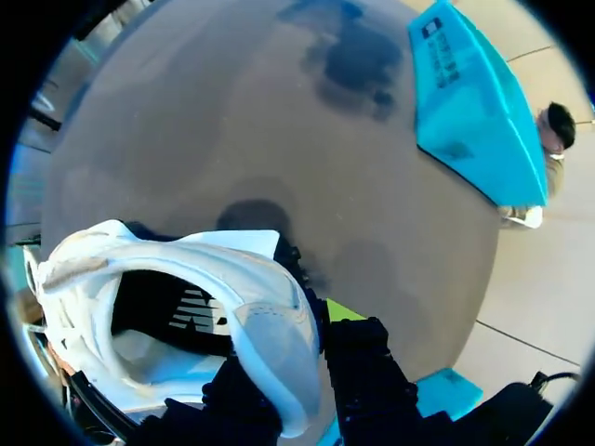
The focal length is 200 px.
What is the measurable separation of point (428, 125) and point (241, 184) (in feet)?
0.779

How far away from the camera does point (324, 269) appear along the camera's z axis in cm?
20.0

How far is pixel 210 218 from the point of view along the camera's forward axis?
6.67 inches

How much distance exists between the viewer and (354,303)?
212 millimetres

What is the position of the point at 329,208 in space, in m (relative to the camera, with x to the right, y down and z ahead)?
(0.019, -0.020, 0.196)

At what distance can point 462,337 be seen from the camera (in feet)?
0.971

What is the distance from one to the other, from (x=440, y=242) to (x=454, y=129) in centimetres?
15.9

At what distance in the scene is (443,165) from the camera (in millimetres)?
234

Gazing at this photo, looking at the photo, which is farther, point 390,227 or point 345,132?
point 390,227

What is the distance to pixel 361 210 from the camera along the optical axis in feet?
0.671

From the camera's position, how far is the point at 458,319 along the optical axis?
0.913 ft

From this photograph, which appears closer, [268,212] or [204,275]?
[204,275]

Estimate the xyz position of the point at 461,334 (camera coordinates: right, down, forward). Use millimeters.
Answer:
(339, 240, 293)

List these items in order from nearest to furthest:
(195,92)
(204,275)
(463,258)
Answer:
(204,275) → (195,92) → (463,258)

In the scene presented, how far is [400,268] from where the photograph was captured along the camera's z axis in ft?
0.735

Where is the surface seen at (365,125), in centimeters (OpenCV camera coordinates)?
(6.4, -12.0, 20.0)

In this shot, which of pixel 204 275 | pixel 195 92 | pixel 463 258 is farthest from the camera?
pixel 463 258

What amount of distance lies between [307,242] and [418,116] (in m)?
0.232

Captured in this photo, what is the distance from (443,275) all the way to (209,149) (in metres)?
0.354

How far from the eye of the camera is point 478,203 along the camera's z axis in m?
0.265

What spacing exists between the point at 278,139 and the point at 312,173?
0.049m

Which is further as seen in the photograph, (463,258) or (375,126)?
(463,258)

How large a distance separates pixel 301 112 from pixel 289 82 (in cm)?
4.6
